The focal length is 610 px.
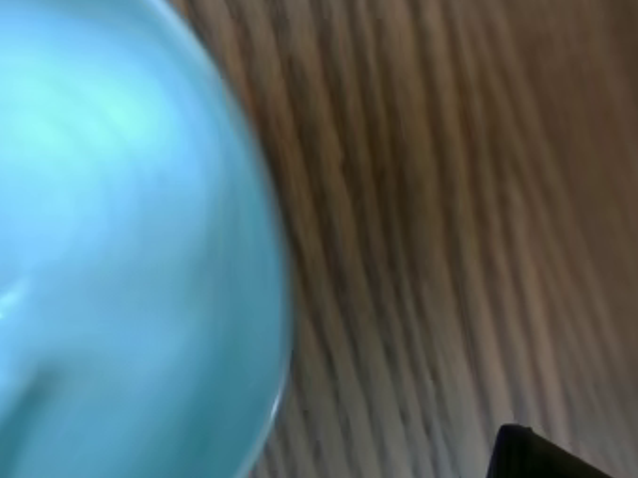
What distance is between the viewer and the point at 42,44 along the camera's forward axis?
0.114 metres

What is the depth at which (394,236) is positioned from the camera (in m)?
0.131

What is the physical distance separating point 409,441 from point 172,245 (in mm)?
73

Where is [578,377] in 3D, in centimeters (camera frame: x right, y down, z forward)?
(5.6, 3.0, 14.4)

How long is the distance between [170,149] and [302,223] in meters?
0.031

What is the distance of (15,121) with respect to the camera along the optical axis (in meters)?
0.119

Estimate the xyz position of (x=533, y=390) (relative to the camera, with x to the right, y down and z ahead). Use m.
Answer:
(0.047, 0.034, 0.145)

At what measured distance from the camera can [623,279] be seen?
13.6cm

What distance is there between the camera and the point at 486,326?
0.139 meters

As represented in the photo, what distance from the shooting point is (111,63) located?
115 mm

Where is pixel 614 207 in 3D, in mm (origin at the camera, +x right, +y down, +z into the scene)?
(57, -6, 130)

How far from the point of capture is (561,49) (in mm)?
119

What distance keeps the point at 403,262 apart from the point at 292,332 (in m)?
0.029

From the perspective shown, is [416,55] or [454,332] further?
[454,332]

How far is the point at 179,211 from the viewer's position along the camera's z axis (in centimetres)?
12.6

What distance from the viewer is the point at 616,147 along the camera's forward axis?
125mm

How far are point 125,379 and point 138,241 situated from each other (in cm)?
3.5

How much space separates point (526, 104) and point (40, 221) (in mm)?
102

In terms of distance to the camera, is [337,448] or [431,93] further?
[337,448]

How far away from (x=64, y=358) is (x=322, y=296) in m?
0.063

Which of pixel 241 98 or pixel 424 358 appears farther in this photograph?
pixel 424 358
